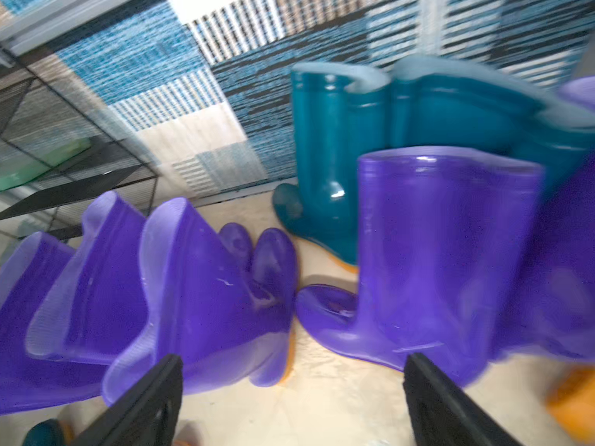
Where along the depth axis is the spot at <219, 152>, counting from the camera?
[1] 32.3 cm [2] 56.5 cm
2
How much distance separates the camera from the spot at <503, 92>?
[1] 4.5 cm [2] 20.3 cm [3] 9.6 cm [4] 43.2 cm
2
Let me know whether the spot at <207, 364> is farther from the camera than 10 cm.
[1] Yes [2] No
1
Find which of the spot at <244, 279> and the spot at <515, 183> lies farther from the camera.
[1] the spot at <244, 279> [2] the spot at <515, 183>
1
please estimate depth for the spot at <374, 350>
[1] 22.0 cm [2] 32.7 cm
2
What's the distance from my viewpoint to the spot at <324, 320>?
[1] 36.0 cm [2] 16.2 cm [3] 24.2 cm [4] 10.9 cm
1
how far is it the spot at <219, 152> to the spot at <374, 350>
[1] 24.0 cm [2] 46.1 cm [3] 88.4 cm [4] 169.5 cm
2
